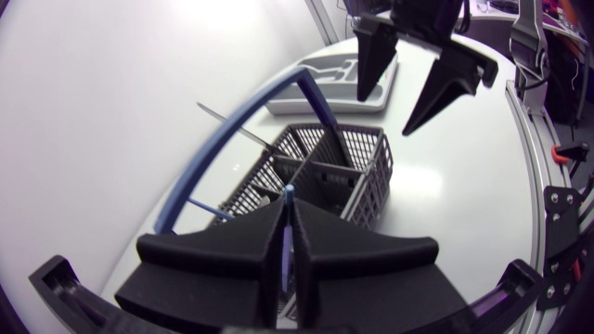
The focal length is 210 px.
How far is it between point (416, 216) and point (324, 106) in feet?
0.633

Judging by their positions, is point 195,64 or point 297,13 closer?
point 195,64

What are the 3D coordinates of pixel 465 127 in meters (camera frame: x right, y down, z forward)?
(0.322, -0.044, 0.281)

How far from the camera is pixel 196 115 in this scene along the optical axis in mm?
704

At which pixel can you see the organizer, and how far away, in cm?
(327, 72), 63.4 cm

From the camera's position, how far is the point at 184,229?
433 millimetres

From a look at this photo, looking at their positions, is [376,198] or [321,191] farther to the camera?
[321,191]

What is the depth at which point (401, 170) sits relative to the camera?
0.300 meters

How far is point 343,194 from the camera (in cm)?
25.1

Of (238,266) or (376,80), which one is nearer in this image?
(238,266)

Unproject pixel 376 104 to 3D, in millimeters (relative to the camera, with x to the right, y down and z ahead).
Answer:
(178, -95, 392)

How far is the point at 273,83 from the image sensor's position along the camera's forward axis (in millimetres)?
188

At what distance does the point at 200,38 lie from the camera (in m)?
0.668

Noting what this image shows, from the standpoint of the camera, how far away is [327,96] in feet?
1.782

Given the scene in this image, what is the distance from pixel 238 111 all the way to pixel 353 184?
0.479 feet

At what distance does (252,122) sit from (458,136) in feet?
1.845

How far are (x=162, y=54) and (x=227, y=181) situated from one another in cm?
50.3

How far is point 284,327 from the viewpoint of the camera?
0.204 m
